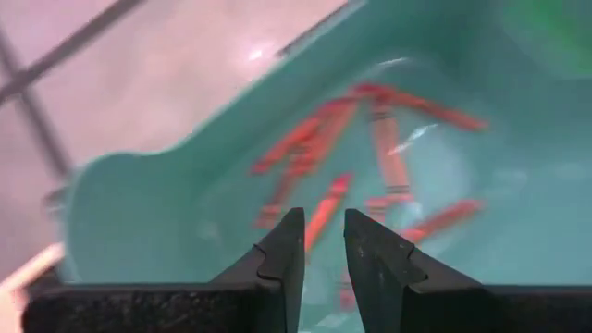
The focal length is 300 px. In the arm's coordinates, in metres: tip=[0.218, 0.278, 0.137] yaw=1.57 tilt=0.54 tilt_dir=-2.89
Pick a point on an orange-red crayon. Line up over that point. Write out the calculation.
Orange-red crayon: at (327, 206)
Going straight down, the gripper lands at: (337, 220)
Gap right in the picture ≈ -0.007 m
Gap up in the picture ≈ 0.012 m
Picture right, in the arm's axes = (cos(yaw), sin(yaw)) = (cos(1.57), sin(1.57)) = (0.001, 1.000)
Picture up, in the arm's axes = (-sin(yaw), cos(yaw)) = (-1.000, 0.001)
Move = gap right × picture right + gap up × picture up = -0.007 × (0.001, 1.000) + 0.012 × (-1.000, 0.001) = (-0.012, -0.007) m
New position = tip + move = (0.218, 0.278) + (-0.012, -0.007) = (0.206, 0.271) m
Distance to move = √((-0.012)² + (-0.007)²) = 0.014 m
Lined up to begin with (within 0.02 m)? 0.014 < 0.02, so yes
